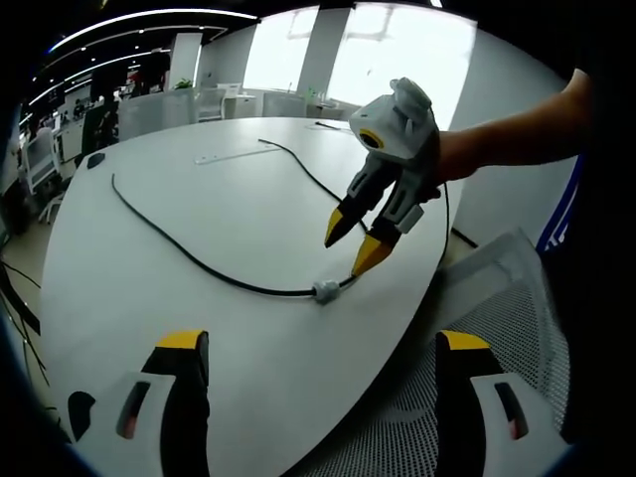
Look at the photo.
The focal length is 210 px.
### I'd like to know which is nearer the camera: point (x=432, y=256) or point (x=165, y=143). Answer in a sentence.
It's point (x=432, y=256).

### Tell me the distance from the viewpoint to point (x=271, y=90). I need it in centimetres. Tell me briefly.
Looks like 324.2 cm.

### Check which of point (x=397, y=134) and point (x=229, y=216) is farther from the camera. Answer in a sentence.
Point (x=229, y=216) is more distant.

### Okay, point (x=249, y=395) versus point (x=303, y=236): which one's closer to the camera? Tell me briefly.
Point (x=249, y=395), I think.

